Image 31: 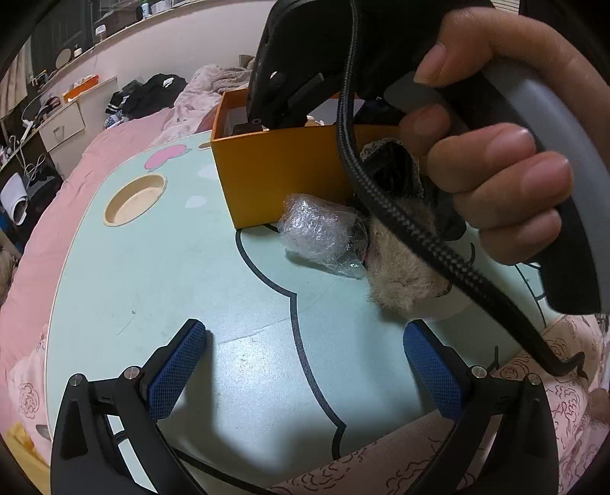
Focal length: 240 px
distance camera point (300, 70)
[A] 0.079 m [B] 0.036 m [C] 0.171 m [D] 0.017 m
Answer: A
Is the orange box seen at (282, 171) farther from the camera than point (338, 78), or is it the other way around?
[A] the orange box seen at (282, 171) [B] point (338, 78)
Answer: A
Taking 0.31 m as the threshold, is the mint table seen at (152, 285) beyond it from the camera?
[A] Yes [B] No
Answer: B
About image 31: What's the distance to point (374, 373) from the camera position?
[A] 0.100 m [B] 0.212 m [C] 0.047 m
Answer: A
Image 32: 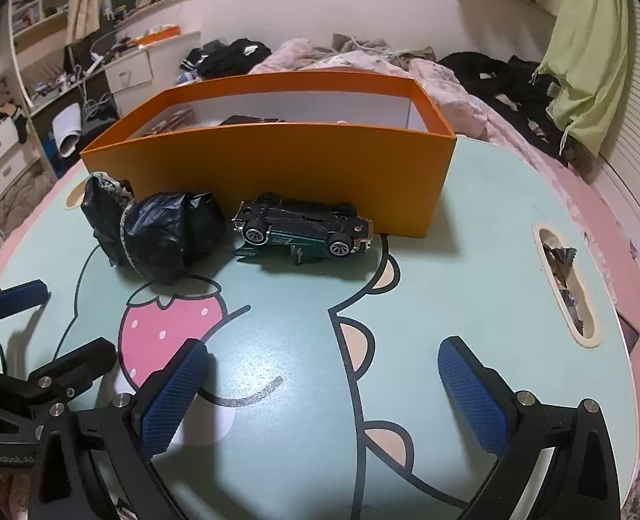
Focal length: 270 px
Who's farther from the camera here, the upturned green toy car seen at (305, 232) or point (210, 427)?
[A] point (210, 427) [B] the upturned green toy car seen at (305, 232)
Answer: B
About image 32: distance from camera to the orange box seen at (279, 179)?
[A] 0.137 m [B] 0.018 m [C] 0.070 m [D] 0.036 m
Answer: A
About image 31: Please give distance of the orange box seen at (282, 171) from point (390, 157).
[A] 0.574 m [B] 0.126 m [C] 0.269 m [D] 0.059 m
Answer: D
